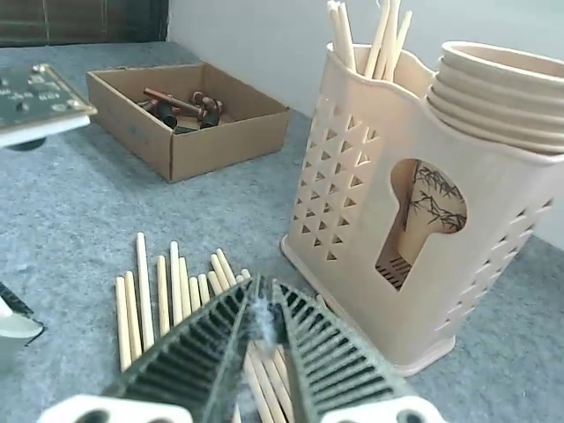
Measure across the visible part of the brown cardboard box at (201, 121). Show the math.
Actual size ≈ 19.2 cm
Endpoints: (103, 127), (288, 116)
Size in the image = √((288 - 103)² + (127 - 116)²) = 185 px
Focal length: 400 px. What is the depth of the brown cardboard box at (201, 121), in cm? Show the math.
Depth = focal length · actual size / size in the image = 400 · 19.2 / 185 = 41.5 cm
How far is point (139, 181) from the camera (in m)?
0.357
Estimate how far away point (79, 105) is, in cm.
13.2
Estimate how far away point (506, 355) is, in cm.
28.2
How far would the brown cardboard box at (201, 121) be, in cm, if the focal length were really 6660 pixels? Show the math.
Depth = focal length · actual size / size in the image = 6660 · 19.2 / 185 = 691.2 cm
